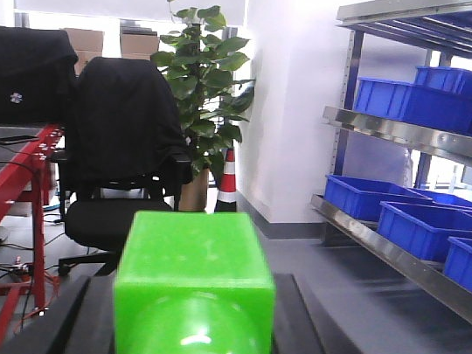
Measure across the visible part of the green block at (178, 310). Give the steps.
True size ~ 3.1 cm
Endpoints: (113, 310), (273, 311)
Apparent size = sqrt((273 - 113)**2 + (311 - 310)**2) = 160 px
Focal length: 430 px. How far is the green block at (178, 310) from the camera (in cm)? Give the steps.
Depth = focal length * true size / apparent size = 430 * 3.1 / 160 = 8.3 cm
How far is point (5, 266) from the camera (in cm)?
219.9
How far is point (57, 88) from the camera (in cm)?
201.4
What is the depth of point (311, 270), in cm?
240.6
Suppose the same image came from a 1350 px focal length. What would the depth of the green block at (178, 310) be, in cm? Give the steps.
Depth = focal length * true size / apparent size = 1350 * 3.1 / 160 = 26.2 cm
